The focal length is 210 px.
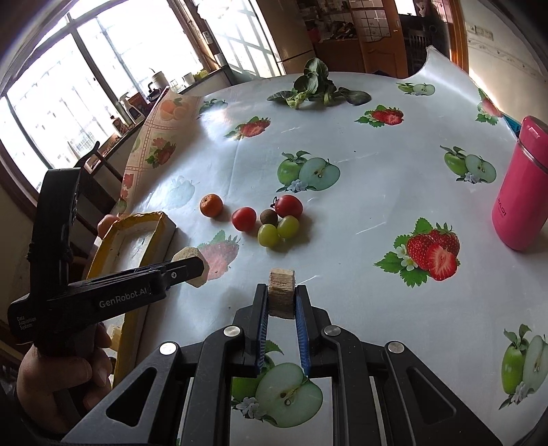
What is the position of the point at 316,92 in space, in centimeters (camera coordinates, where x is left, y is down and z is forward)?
(-7.5, -29.1, 35.3)

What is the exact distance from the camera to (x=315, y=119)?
0.344 metres

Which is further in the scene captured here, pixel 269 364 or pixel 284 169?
pixel 284 169

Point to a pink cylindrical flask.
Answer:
[520,191]

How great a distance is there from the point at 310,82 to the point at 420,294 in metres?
0.446

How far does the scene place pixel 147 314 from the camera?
0.811ft

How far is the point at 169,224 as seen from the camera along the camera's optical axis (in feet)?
1.028

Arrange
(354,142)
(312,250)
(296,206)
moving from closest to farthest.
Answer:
(312,250) → (296,206) → (354,142)

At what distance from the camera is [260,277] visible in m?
0.227

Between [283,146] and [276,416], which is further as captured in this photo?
[283,146]

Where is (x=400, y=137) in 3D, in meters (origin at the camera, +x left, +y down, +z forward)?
(-0.191, -0.155, 0.265)

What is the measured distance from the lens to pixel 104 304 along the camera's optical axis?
0.269 ft

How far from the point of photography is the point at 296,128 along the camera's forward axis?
343 millimetres

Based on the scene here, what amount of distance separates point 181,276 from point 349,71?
2.181m

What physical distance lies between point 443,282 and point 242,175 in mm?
314

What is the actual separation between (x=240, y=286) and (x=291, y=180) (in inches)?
6.32

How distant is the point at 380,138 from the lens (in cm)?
27.8

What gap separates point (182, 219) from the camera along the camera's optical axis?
0.339 metres
